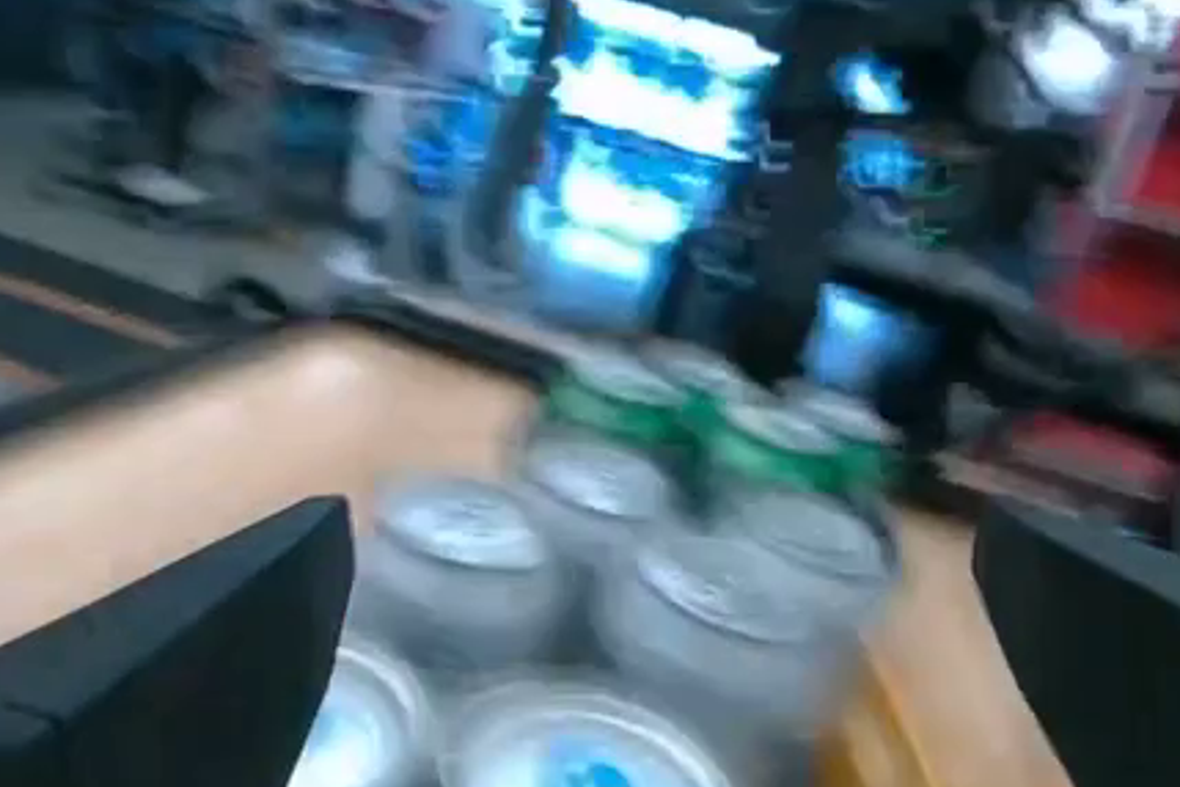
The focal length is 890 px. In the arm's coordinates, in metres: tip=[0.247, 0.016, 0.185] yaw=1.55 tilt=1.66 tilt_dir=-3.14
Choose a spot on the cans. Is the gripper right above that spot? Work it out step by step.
Cans: at (664, 537)
Where the gripper would land: below the picture
Offset right in the picture: about 0.029 m
Offset up in the picture: about 0.170 m
Picture right, in the arm's axes = (cos(yaw), sin(yaw)) = (cos(1.55), sin(1.55)) = (0.021, 1.000)
Picture up, in the arm's axes = (-sin(yaw), cos(yaw)) = (-1.000, 0.021)
Move = offset right * picture right + offset up * picture up = 0.029 * (0.021, 1.000) + 0.170 * (-1.000, 0.021) = (-0.169, 0.033) m
Goal = tip + move = (0.247, 0.016) + (-0.169, 0.033) = (0.078, 0.049) m
Length of the move = sqrt((-0.169)^2 + 0.033^2) = 0.172 m
Lined up (within 0.02 m)? 0.172 >= 0.02, so no
